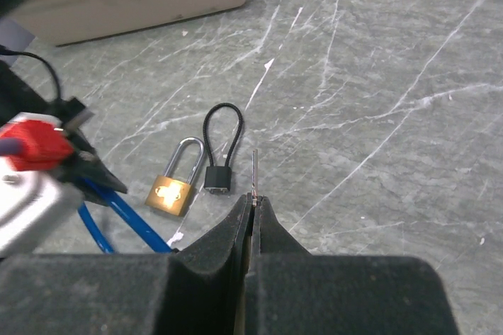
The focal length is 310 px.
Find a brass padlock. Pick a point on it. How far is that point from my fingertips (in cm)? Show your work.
Where the fingertips would meet: at (254, 202), depth ≈ 14.9 cm
Brass padlock: at (169, 191), depth ≈ 42.0 cm
Forward = object depth − fingertip depth = 42.0 − 14.9 = 27.1 cm
Right of the fingertips ≈ -12.6 cm
Down from the fingertips ≈ 1.9 cm
Straight-line distance = √(forward² + right² + down²) = √(27.1² + (-12.6)² + 1.9²) = 29.9 cm
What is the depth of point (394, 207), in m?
0.37
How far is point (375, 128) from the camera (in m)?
0.41
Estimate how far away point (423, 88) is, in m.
0.42
